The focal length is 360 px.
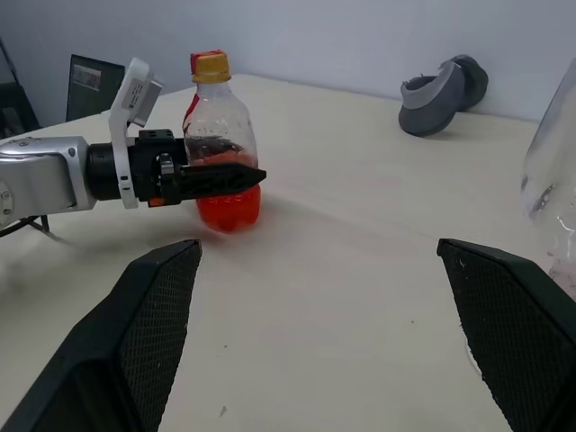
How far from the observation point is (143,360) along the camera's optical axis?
0.064m

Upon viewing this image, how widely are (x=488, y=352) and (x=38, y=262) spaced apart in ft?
1.232

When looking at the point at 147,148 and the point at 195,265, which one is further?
the point at 147,148

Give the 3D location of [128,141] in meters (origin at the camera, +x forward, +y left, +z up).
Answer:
(0.292, 0.130, 0.060)

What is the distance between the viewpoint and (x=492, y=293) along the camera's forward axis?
0.078 meters

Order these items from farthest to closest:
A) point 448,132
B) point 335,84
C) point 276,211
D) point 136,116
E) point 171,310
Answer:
point 335,84 > point 448,132 > point 276,211 > point 136,116 > point 171,310

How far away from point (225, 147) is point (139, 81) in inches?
3.29

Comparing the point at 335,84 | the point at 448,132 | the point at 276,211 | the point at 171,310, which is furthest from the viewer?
the point at 335,84

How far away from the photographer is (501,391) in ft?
0.242

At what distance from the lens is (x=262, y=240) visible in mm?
349

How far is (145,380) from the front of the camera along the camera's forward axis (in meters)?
0.064

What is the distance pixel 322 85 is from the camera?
32.09 inches

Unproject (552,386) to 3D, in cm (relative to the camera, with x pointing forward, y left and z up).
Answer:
(6.1, -4.6, -3.0)

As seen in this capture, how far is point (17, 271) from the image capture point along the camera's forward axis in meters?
0.320

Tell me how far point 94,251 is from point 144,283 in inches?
12.39

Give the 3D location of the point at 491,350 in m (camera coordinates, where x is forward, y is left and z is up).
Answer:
(0.078, -0.046, -0.030)

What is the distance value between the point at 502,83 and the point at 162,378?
2.280ft

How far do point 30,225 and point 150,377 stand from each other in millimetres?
401

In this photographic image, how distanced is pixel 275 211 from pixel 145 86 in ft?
0.588

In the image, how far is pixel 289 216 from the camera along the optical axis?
0.382 metres

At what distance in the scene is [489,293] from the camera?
0.080 meters

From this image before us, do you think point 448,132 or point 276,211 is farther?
point 448,132
